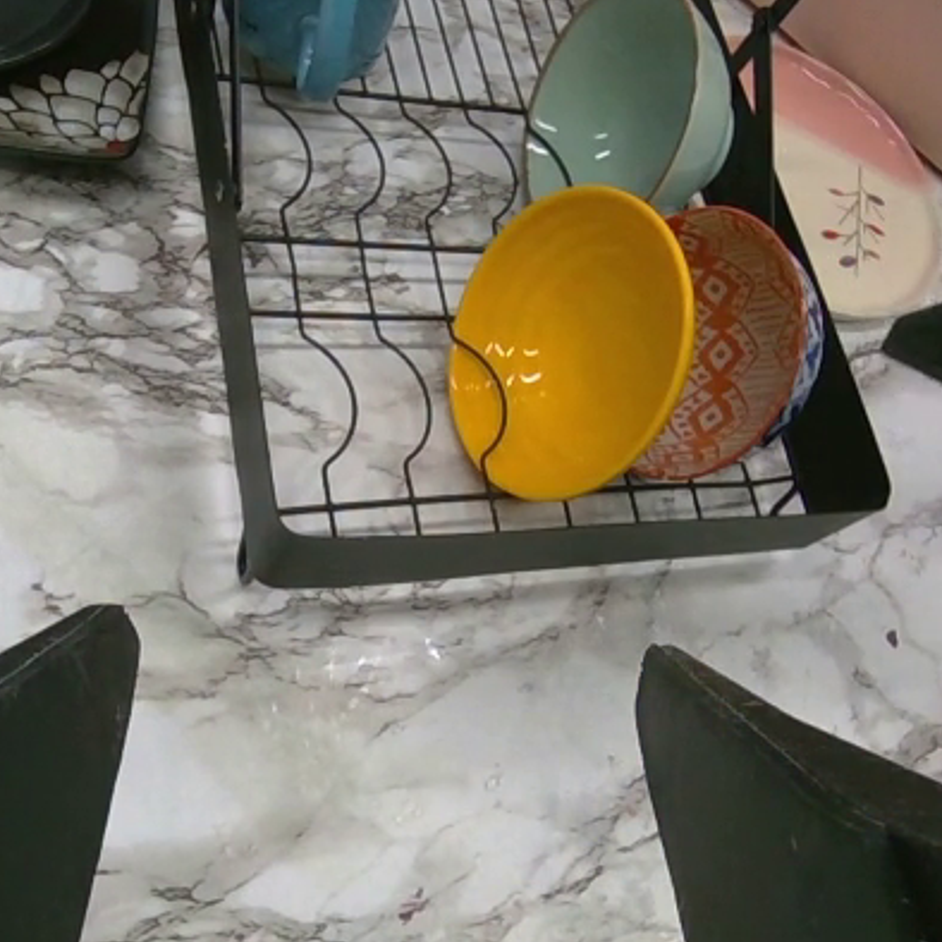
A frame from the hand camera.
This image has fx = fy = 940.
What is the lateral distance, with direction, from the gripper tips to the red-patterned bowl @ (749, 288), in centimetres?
Right by 14.5 cm.
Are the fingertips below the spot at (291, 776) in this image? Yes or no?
No.
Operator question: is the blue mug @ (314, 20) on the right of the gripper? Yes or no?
No.
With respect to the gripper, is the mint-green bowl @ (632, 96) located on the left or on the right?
Right.
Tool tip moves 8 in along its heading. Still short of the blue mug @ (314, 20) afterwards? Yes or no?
Yes.
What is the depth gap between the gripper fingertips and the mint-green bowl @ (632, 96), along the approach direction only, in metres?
0.375 m.
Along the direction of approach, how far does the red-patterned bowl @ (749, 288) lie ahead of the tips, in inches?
9.7 in.
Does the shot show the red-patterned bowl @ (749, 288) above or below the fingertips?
Above.
